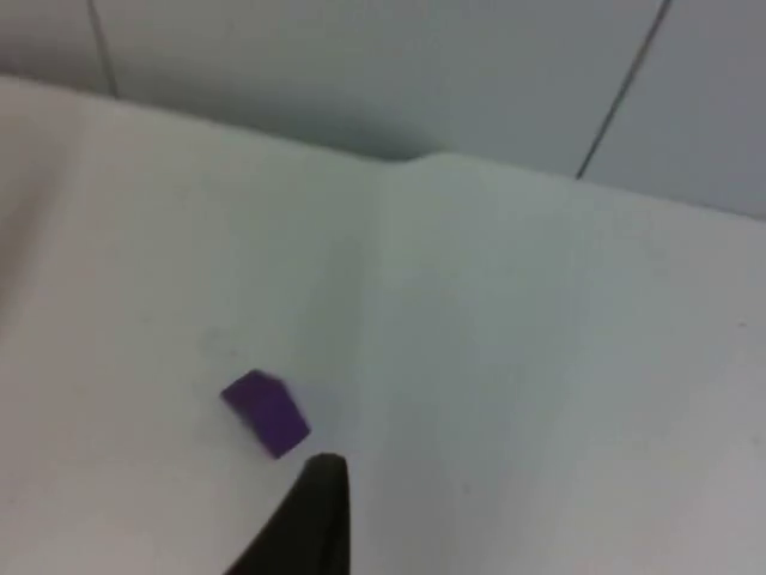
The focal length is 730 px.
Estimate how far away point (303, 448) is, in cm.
46.2
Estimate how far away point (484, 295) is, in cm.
54.4
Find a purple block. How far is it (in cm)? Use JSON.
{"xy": [265, 412], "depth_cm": 44.1}
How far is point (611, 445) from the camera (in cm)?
48.9
